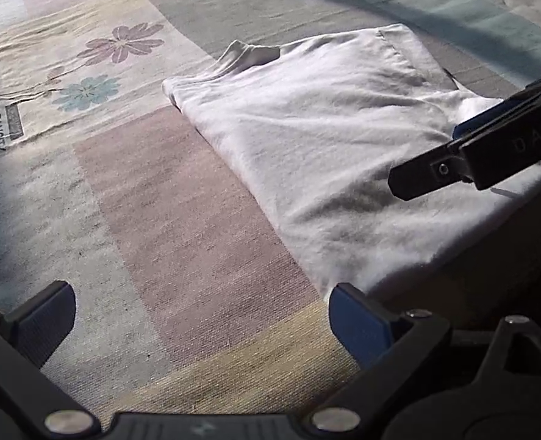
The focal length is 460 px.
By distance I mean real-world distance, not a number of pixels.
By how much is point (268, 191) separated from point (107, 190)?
0.13 m

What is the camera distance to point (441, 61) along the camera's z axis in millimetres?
442

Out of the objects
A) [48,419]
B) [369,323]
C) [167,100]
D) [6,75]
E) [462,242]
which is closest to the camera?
[48,419]

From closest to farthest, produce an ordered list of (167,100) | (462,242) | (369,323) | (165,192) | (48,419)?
(48,419)
(369,323)
(462,242)
(165,192)
(167,100)

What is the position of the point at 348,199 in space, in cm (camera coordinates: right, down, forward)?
(5.1, -1.2, 28.9)

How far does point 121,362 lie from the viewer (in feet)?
0.77

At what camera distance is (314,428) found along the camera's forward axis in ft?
0.21

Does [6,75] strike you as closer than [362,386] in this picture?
No

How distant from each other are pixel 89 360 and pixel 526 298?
0.895 ft

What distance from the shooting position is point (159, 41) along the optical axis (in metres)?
0.50

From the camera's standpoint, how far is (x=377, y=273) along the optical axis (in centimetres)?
26.3

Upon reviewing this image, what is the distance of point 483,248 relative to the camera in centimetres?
28.7

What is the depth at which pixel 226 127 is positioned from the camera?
1.098 ft

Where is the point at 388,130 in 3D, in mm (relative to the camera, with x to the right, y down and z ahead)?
(90, -65, 327)

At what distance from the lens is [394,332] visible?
105 millimetres

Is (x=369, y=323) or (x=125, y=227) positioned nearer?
(x=369, y=323)

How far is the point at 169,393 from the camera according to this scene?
223 mm

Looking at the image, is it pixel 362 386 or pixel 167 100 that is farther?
pixel 167 100

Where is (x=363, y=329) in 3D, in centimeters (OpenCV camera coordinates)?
(2.5, 3.0, 11.7)

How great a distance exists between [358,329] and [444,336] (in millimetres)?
32

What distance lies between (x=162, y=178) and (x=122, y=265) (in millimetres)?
84

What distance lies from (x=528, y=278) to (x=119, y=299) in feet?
0.89

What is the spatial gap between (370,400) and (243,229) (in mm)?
233
